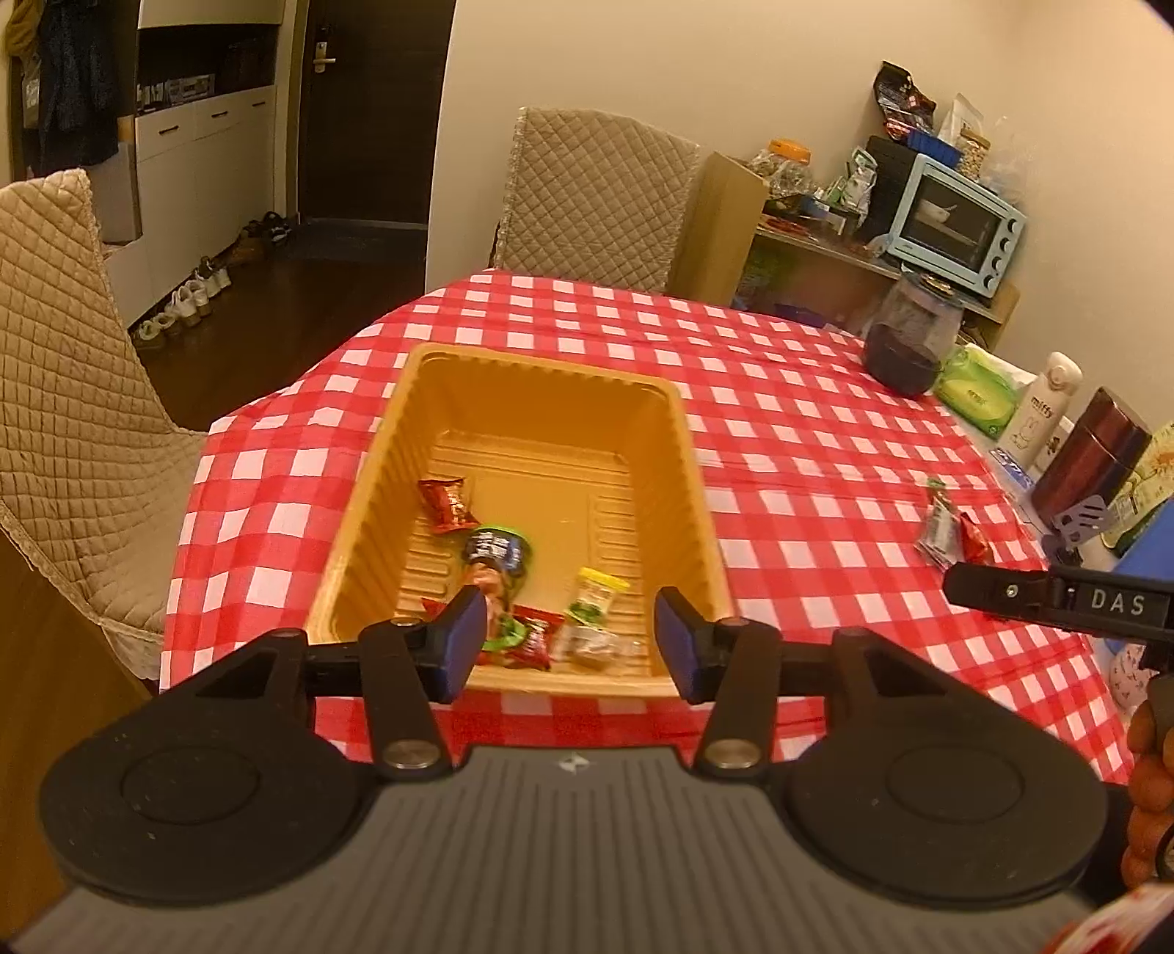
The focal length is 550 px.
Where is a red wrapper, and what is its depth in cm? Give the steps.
Pixel: (446, 508)
Opposite edges: (441, 480), (456, 530)
Span in pixels = sqrt((456 - 441)^2 + (530 - 480)^2) = 52 px
Actual span ≈ 3.7 cm
Distance = focal length * actual span / span in pixels = 550 * 3.7 / 52 = 39.1 cm
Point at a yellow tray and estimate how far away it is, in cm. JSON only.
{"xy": [569, 455], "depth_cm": 45.4}
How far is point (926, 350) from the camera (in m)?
0.64
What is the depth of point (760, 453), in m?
0.51
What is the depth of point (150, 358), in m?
1.64
